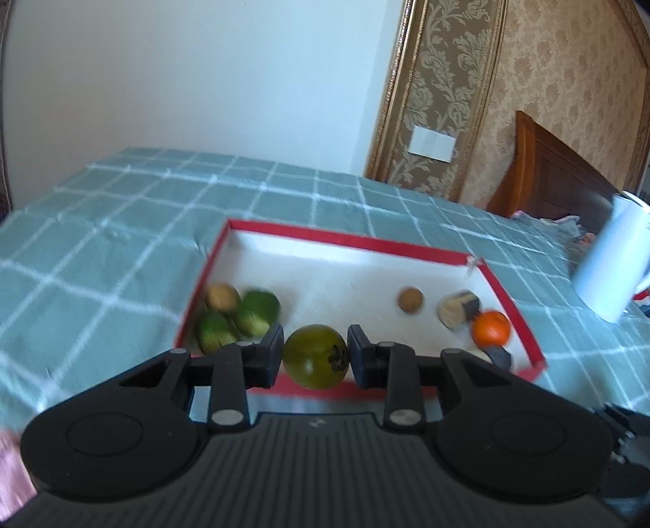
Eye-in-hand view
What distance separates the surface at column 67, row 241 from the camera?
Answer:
268 millimeters, roughly.
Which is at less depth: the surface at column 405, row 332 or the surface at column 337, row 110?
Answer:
The surface at column 405, row 332, it seems.
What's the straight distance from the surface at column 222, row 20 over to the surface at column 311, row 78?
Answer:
About 309 millimeters apart.
